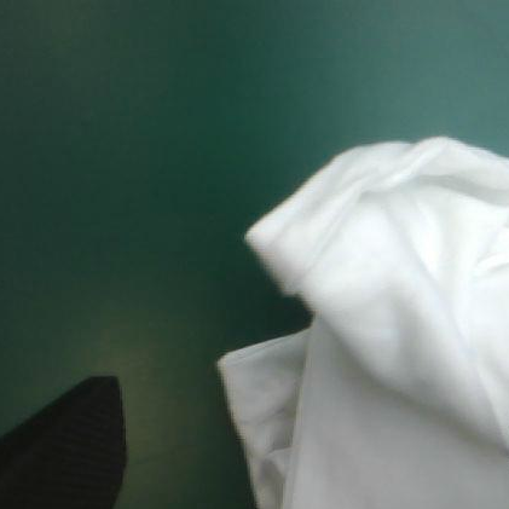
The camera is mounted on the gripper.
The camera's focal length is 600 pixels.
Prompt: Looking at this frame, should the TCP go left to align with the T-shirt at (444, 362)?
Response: no

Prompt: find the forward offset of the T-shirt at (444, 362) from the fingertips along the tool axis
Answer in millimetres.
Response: 30mm

